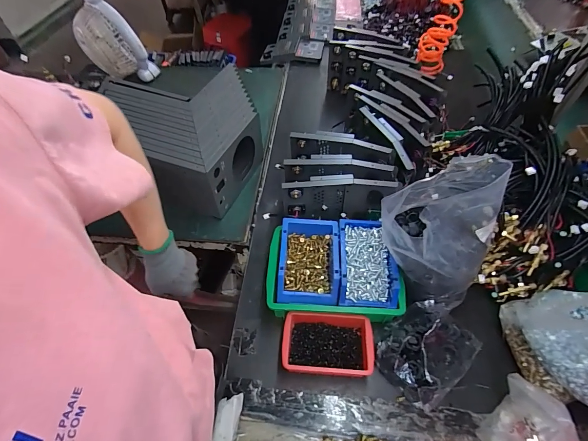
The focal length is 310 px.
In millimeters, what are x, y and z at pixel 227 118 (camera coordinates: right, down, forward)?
(-160, -243, 743)

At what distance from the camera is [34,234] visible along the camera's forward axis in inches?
7.81

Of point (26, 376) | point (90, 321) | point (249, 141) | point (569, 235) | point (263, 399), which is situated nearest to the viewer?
point (26, 376)

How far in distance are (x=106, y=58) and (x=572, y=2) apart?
1996mm

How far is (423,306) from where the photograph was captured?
0.582 metres

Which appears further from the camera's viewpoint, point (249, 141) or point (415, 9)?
point (415, 9)

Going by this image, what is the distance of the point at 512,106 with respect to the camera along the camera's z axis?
71.9 centimetres

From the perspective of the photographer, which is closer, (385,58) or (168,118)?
(168,118)

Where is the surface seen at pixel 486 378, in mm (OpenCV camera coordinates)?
(341, 280, 552)

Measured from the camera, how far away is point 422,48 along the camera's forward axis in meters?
1.108

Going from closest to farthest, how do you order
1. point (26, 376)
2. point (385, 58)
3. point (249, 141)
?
point (26, 376)
point (249, 141)
point (385, 58)

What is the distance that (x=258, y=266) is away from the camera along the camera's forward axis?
679 mm

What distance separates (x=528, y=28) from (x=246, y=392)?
5.680ft

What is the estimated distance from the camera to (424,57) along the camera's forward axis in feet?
3.620

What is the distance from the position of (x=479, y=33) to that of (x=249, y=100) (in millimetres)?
1123

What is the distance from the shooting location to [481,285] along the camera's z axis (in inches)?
24.60

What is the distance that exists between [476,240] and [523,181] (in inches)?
7.57

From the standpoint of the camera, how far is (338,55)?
101.0 centimetres

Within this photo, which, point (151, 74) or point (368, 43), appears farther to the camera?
point (151, 74)

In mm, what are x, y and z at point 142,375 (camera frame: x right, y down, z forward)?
(-124, 126, 255)

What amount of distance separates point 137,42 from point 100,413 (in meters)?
1.222

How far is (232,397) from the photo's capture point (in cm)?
53.1

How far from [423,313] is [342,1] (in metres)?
1.664
